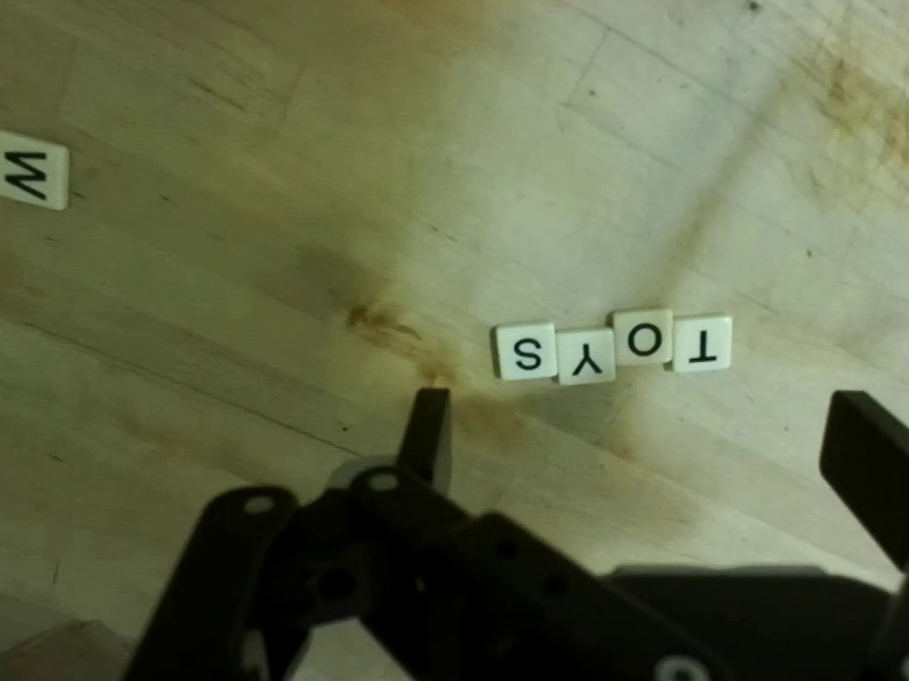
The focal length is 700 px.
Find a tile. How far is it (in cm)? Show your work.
Pixel: (28, 159)
Edges: (22, 202), (37, 139)
Apparent span = √((37 - 22)² + (202 - 139)²) = 65 px
Physical span ≈ 1.9 cm
Depth = focal length × physical span / apparent span = 700 × 1.9 / 65 = 20.5 cm
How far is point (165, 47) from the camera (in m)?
0.19
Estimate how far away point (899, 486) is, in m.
0.13
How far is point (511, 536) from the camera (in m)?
0.09
